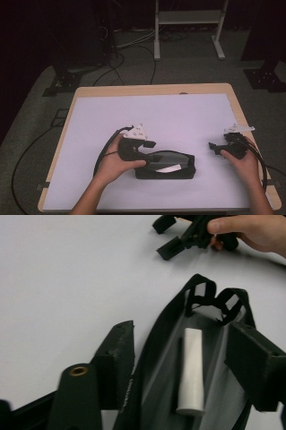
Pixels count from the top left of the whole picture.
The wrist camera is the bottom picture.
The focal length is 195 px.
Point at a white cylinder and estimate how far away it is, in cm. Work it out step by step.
Position in the image: (191, 370)
Edge pixels: (189, 415), (198, 330)
Size in the image = sqrt((198 - 189)^2 + (415 - 330)^2) = 85 px
Real size: about 8.9 cm
Distance from the camera = focal length * real size / size in the image = 195 * 8.9 / 85 = 20.4 cm
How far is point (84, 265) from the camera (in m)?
0.290
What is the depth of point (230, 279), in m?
0.314
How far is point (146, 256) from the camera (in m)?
0.321
